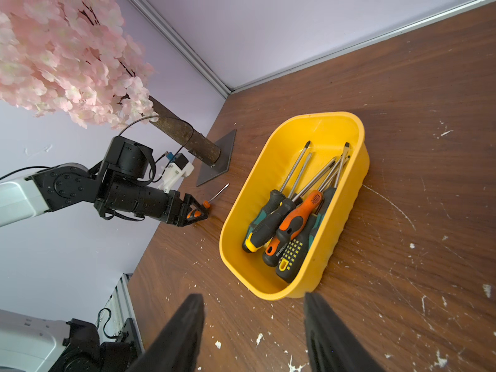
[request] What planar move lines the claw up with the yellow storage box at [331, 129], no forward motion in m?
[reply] Right: 0.129 m / up: 0.019 m
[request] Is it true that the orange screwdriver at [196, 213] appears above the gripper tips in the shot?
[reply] Yes
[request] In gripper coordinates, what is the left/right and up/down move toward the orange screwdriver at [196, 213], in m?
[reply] Left: 0.120 m / down: 0.195 m
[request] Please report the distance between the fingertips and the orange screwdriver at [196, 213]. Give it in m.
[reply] 0.433 m
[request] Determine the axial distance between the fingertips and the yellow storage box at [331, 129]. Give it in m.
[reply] 0.259 m
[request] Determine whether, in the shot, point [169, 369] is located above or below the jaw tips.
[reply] Below
